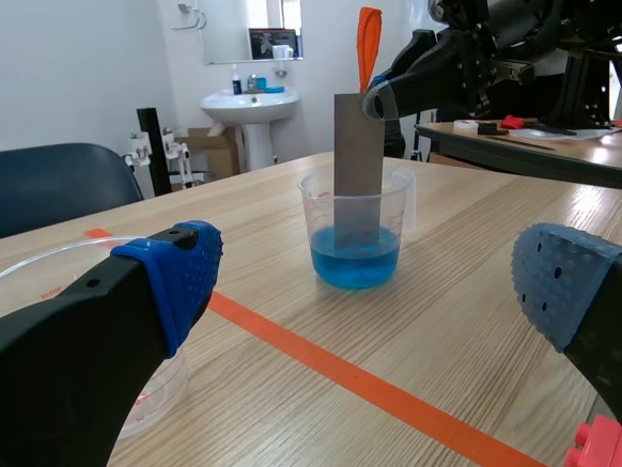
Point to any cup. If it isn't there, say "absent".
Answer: (x=357, y=234)
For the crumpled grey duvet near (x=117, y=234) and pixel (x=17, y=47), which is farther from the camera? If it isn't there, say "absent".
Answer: absent
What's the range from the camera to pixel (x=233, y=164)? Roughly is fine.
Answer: 266 cm
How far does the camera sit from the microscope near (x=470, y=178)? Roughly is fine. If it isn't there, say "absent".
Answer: absent
